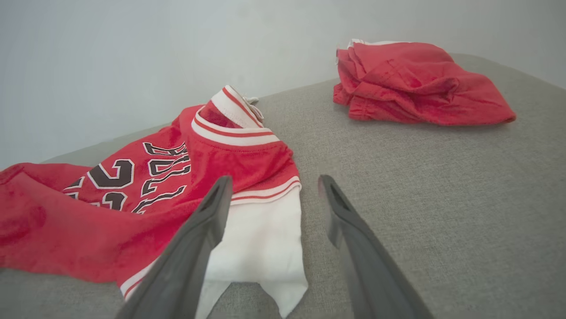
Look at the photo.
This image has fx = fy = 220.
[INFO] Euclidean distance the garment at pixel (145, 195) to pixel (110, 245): 6.8 centimeters
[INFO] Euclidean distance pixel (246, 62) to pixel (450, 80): 41.6 centimeters
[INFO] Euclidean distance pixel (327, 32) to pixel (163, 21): 34.5 centimeters
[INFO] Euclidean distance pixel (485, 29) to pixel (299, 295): 65.6 centimeters
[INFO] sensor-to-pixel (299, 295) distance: 12.9 centimeters
